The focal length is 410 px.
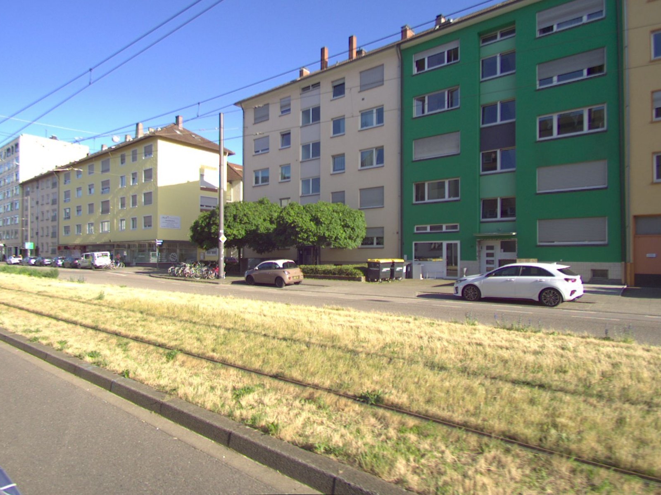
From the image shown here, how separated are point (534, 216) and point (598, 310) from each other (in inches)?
430

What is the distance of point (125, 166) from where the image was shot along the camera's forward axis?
51718mm

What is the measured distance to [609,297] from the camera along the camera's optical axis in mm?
16330

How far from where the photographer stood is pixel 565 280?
14.3 meters

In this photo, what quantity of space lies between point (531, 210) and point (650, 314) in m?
12.0

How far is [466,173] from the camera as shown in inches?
1011

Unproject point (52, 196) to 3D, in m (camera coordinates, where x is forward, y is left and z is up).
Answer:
(67.70, 47.81, 8.53)

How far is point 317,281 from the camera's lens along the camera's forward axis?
25296 millimetres

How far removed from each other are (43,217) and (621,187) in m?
81.0

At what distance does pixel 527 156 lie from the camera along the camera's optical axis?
77.7 feet

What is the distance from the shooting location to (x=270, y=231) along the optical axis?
31.4 metres

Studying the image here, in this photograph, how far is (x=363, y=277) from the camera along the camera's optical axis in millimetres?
24219

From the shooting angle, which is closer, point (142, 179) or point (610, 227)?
point (610, 227)

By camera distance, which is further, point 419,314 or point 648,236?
point 648,236

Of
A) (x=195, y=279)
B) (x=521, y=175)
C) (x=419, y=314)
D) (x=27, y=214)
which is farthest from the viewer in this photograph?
(x=27, y=214)

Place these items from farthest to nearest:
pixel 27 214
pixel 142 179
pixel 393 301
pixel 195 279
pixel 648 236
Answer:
pixel 27 214, pixel 142 179, pixel 195 279, pixel 648 236, pixel 393 301

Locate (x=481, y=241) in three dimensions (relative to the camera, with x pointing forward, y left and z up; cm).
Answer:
(2556, -905, 33)

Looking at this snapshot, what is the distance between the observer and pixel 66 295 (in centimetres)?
1239

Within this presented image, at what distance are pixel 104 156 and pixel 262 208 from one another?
36.3 m

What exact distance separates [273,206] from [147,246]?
78.3ft

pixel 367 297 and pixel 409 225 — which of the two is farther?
pixel 409 225

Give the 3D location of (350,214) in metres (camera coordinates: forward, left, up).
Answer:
(26.44, -1.27, 2.04)

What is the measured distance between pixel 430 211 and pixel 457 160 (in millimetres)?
3447
